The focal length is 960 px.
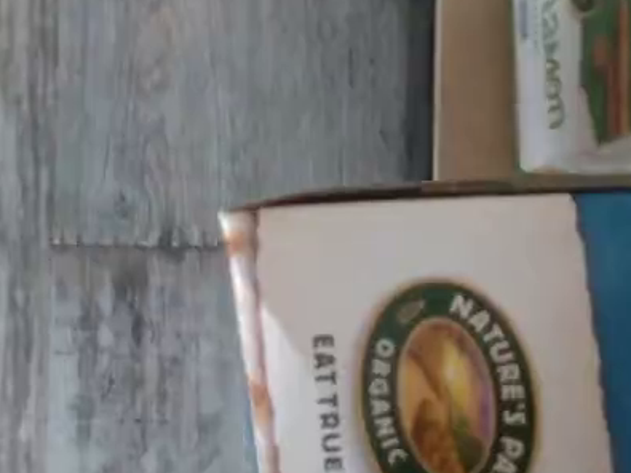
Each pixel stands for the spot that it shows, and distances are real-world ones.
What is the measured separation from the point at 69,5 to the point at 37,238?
4.32 inches

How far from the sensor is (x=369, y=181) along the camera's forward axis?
44.6cm

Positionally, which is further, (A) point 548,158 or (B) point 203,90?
(B) point 203,90

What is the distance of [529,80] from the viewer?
1.126ft

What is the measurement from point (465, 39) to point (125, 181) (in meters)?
0.167

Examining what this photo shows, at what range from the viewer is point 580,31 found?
0.293m

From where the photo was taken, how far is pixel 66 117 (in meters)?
0.437

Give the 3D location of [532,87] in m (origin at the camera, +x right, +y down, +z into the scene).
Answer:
(0.075, -0.052, 0.340)

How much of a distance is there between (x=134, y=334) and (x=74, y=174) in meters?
0.078

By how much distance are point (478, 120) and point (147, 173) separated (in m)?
0.156

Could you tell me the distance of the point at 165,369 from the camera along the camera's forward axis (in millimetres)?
434

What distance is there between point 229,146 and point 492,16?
0.136 metres

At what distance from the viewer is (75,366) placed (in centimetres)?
43.1

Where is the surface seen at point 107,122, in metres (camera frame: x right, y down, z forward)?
(-0.096, -0.053, 0.438)

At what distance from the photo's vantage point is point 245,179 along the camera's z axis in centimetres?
44.1

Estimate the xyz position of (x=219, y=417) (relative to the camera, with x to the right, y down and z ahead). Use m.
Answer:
(-0.043, 0.081, 0.435)

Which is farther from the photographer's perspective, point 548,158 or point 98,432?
point 98,432

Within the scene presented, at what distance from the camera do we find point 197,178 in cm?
44.0

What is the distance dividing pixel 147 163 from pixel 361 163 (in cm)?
9.9

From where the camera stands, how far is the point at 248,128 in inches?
17.43
